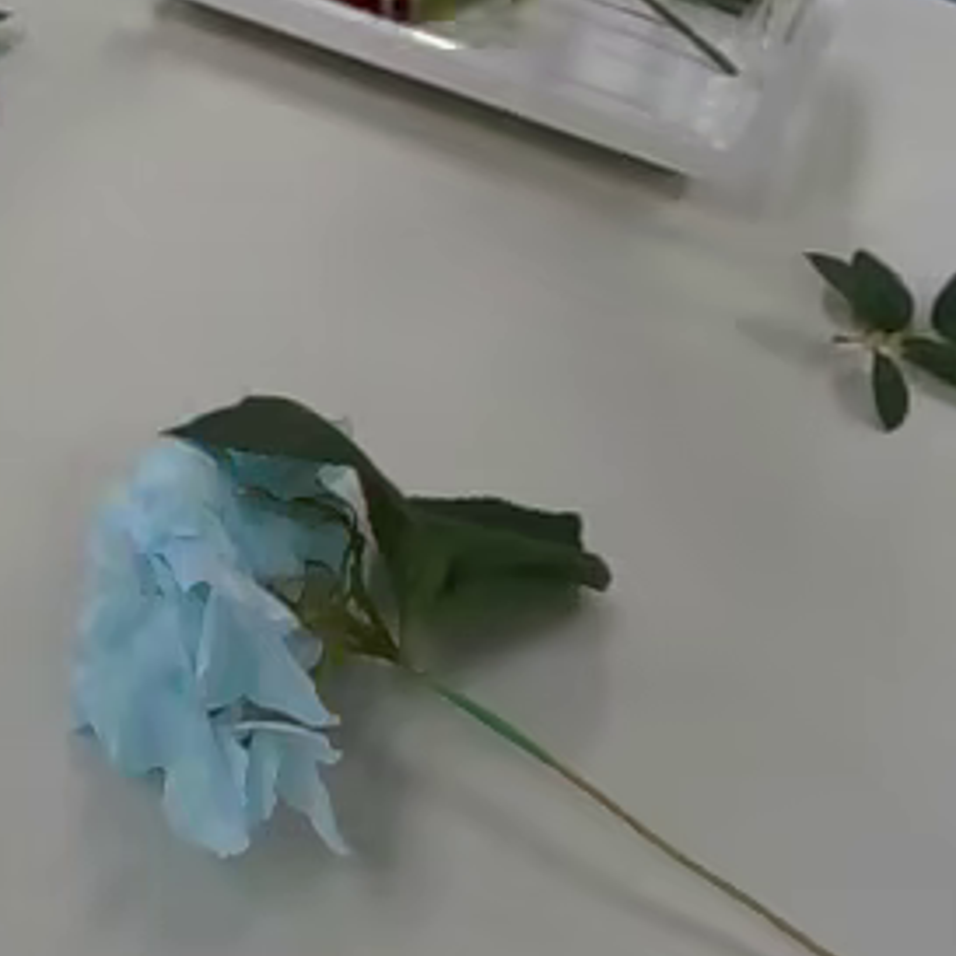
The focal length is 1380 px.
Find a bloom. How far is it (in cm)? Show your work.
Pixel: (187, 653)
Edge pixels: (209, 849), (213, 460)
Span in pixels = √((213 − 209)² + (849 − 460)²) = 389 px
Actual span ≈ 11.1 cm
Distance = focal length × actual span ÷ span in pixels = 1380 × 11.1 ÷ 389 = 39.4 cm
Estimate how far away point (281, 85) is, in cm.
72.3
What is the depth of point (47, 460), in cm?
50.7
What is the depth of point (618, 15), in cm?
83.6
